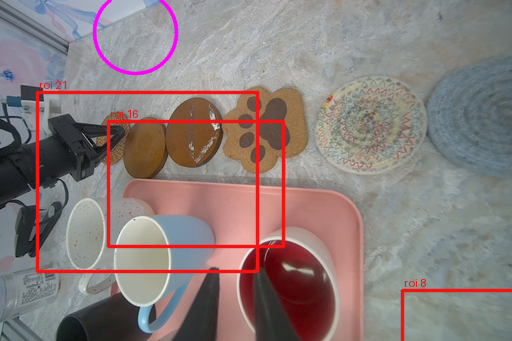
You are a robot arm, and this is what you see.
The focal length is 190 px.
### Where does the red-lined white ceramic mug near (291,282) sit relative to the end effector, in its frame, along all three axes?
6.1 centimeters to the right, 12.6 centimeters down, 8.6 centimeters forward.

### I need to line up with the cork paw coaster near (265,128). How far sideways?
3.7 centimeters to the right.

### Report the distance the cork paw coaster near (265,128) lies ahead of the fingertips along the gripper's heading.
20.9 centimeters.

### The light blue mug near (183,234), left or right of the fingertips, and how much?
6.3 centimeters to the left.

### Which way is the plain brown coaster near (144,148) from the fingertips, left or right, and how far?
17.8 centimeters to the left.

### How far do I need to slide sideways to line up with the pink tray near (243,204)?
0.5 centimeters to the right.

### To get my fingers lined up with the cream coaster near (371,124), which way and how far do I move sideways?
15.0 centimeters to the right.

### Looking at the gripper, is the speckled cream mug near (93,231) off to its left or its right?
Left.

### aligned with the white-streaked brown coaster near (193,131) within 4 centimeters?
No.

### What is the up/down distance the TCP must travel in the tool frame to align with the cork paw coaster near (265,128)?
1.1 centimeters up.

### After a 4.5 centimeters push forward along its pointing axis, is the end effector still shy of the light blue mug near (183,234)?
Yes.

